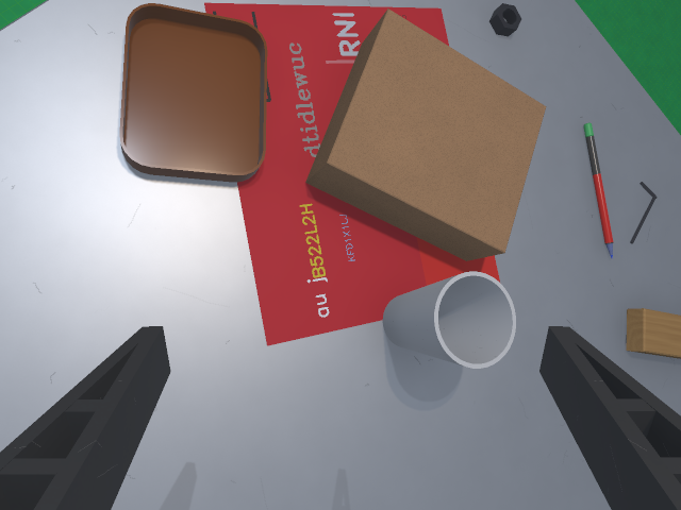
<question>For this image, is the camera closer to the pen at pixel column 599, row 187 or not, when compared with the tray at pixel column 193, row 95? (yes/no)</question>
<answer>no</answer>
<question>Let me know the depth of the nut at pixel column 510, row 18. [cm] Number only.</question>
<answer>52.3</answer>
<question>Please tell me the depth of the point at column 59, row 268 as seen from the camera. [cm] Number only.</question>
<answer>35.7</answer>
